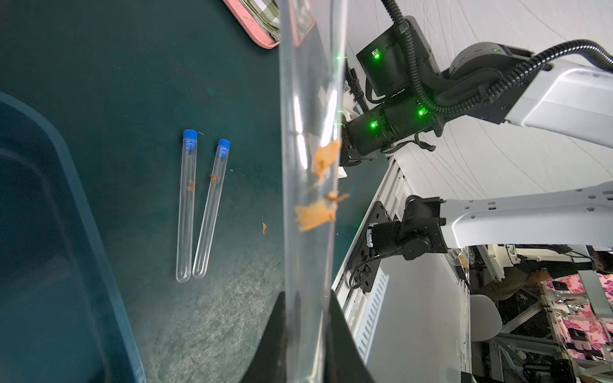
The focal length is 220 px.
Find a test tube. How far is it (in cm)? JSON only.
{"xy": [205, 241], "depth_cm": 24.5}
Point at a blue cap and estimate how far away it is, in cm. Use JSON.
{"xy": [224, 144], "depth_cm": 28.5}
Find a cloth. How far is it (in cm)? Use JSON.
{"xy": [269, 12], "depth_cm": 42.6}
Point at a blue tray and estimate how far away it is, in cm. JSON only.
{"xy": [67, 339], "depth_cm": 16.0}
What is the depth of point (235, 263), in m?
0.260
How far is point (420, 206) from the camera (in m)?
0.390
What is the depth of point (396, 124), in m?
0.261
